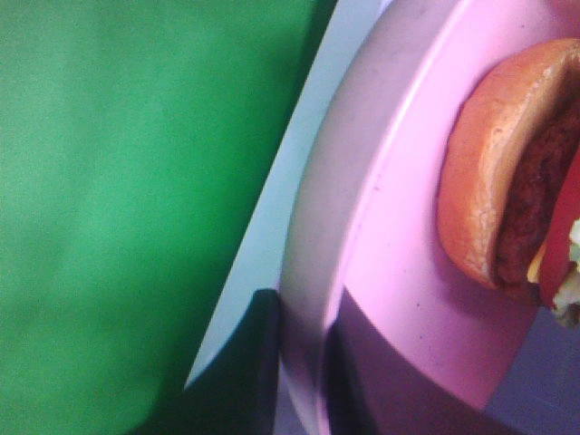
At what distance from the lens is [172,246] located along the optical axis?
0.662ft

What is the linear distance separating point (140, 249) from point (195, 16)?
98mm

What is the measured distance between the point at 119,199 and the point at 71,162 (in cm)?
2.4

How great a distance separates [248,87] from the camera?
0.686ft

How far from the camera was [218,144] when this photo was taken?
205mm

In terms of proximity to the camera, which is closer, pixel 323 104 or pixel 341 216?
pixel 341 216

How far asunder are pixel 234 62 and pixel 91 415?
16.4 cm

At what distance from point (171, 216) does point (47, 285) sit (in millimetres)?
53

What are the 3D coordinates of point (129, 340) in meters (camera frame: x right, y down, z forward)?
(-0.070, 0.061, 0.199)

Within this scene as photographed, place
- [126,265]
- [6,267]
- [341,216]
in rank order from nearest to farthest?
[341,216] → [6,267] → [126,265]

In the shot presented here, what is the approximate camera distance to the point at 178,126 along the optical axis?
0.619 feet

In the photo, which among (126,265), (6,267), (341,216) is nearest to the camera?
(341,216)

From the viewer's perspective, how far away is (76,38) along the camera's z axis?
153 mm

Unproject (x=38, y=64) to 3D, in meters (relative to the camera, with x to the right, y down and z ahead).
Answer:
(-0.081, -0.044, 0.147)

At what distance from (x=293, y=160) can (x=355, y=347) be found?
12.8cm

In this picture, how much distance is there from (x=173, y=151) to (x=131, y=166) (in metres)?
0.019

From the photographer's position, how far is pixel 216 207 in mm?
213

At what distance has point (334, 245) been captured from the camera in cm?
8.8

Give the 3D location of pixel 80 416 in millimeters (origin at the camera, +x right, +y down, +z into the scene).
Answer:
(-89, 91, 193)

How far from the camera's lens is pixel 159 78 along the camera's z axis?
17.8 centimetres

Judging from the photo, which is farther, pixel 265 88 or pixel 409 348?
pixel 265 88

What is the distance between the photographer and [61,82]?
0.503 feet
